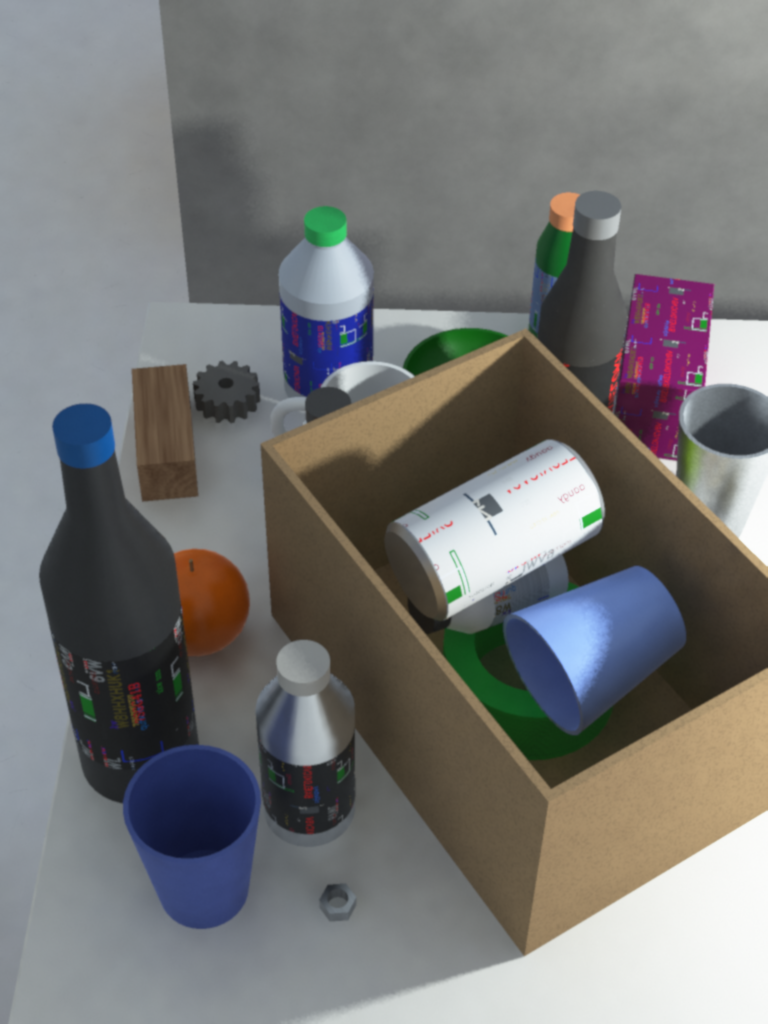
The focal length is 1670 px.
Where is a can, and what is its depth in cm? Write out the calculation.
Location: (494, 529)
Opposite edges: (398, 581), (592, 475)
Size in pixels = √((592 − 398)² + (581 − 475)²) = 221 px
Real size ≈ 13.3 cm
Distance from the camera = focal length × real size / size in pixels = 1670 × 13.3 / 221 = 100.5 cm
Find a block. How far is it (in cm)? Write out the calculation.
Location: (164, 433)
Opposite edges: (135, 435), (192, 430)
Size in pixels = √((192 − 135)² + (435 − 430)²) = 57 px
Real size ≈ 4.1 cm
Distance from the camera = focal length × real size / size in pixels = 1670 × 4.1 / 57 = 120.1 cm
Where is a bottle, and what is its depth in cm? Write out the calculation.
Location: (306, 748)
Opposite edges: (258, 743), (354, 743)
Size in pixels = 354 − 258 = 96 px
Real size ≈ 5.6 cm
Distance from the camera = focal length × real size / size in pixels = 1670 × 5.6 / 96 = 97.4 cm
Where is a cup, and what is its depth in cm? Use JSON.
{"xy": [729, 432], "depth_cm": 118.1}
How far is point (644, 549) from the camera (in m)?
1.06
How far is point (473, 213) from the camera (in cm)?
158.8
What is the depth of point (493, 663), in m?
1.12
